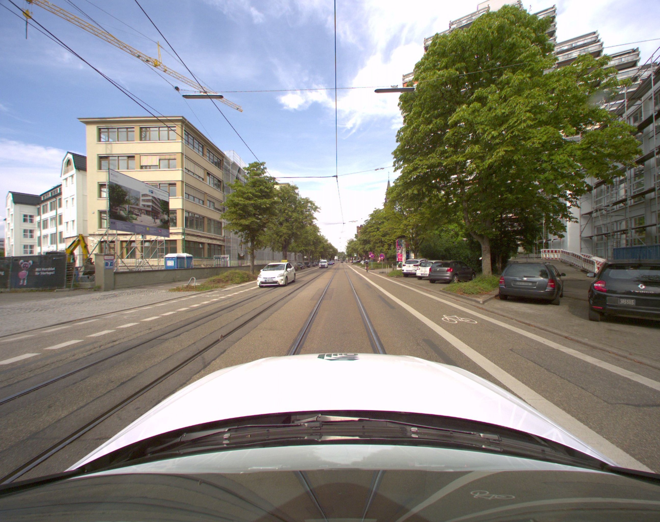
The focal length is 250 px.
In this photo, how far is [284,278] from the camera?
1548cm

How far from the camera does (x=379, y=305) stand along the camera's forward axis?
8.26m

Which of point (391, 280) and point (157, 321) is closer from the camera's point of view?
point (157, 321)

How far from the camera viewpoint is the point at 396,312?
7118mm

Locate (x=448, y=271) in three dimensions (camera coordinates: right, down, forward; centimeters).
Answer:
(685, 73, 1490)

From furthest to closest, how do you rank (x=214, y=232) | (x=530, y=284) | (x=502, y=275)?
(x=214, y=232) > (x=502, y=275) > (x=530, y=284)

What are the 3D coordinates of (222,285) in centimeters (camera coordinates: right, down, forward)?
(-770, 177, 1699)

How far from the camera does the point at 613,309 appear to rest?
571 centimetres

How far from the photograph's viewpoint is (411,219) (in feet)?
82.2

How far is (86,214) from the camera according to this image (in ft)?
139

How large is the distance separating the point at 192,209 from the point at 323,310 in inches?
1435

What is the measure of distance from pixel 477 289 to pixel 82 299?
17.1 m

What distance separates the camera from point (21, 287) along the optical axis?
1361 centimetres

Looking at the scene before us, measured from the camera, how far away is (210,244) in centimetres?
4172

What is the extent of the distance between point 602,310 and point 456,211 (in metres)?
12.2

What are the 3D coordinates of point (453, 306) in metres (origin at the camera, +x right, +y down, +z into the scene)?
(3.97, 1.54, 8.26)

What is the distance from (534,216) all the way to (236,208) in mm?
21857

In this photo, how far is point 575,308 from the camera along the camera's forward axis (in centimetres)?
771

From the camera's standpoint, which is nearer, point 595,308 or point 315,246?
point 595,308

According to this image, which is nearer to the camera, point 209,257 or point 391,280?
point 391,280

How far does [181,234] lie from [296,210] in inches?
636

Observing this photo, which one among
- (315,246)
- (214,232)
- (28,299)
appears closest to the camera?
(28,299)

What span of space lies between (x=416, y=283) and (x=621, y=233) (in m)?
16.8
